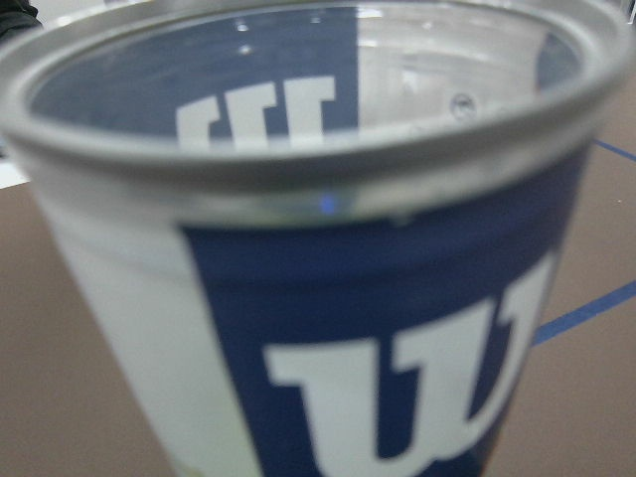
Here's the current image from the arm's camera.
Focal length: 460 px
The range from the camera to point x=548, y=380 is 25.8 centimeters.
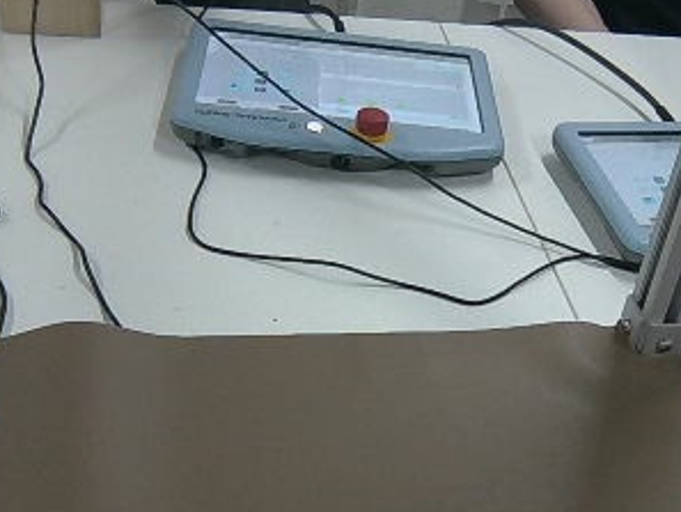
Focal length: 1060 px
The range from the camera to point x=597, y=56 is 121.3 centimeters.
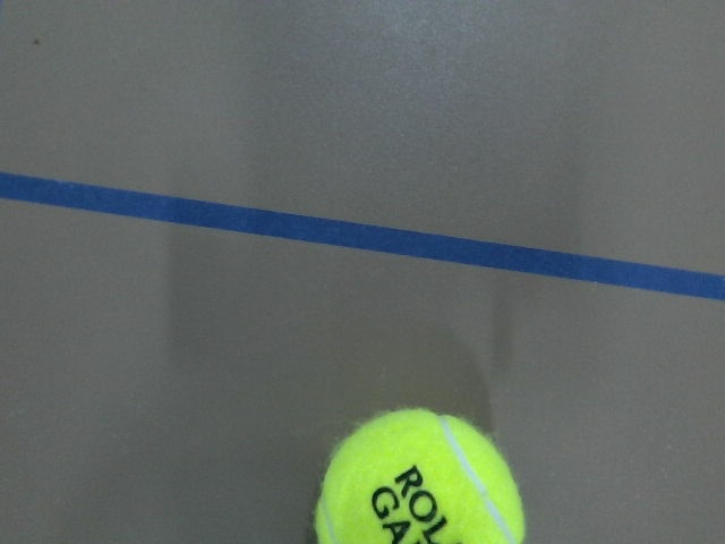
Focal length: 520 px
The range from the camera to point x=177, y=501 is 21.4 centimeters.
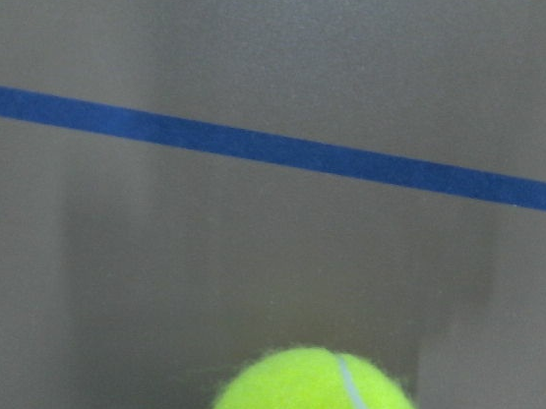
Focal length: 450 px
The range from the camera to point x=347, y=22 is 15.5 centimeters.
